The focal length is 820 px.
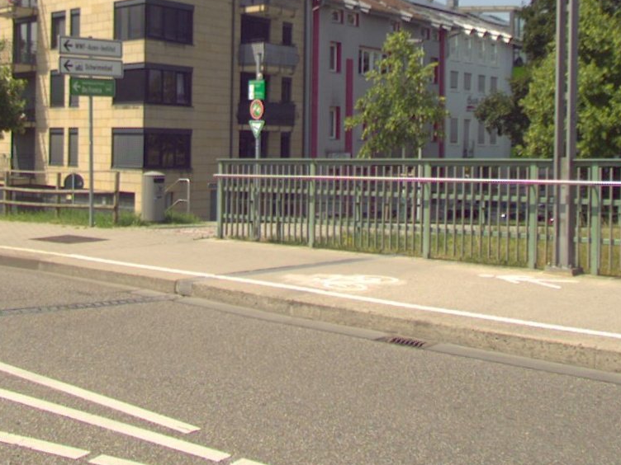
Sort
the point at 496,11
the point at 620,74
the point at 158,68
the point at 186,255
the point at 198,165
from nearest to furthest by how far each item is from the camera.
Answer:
1. the point at 186,255
2. the point at 620,74
3. the point at 158,68
4. the point at 198,165
5. the point at 496,11

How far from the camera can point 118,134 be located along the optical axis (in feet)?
113

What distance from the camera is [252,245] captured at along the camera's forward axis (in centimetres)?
1291

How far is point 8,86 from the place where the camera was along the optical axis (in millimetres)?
24526

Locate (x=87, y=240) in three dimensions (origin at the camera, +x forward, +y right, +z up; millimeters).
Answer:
(14051, -3884, -147)

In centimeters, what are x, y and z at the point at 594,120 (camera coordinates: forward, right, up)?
(2956, 965, 380)

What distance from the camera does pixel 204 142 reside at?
36255mm

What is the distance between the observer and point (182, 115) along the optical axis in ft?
115

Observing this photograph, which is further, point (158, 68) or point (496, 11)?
point (496, 11)

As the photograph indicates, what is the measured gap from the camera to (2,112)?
24.3 meters

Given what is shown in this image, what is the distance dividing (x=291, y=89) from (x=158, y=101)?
887cm

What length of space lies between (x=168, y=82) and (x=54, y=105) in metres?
6.58

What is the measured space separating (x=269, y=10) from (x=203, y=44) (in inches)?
138

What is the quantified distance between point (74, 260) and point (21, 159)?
3051cm

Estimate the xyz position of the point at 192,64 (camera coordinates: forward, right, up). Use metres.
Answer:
(35.29, -5.15, 7.13)

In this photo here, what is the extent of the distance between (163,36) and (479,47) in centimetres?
2824

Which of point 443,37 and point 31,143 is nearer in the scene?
point 31,143

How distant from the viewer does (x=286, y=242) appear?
45.5ft

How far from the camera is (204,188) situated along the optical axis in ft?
120

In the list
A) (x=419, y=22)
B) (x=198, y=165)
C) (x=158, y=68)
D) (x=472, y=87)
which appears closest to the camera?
(x=158, y=68)

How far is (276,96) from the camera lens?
39926mm

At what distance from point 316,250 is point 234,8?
27.2 meters

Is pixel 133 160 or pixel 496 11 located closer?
pixel 133 160
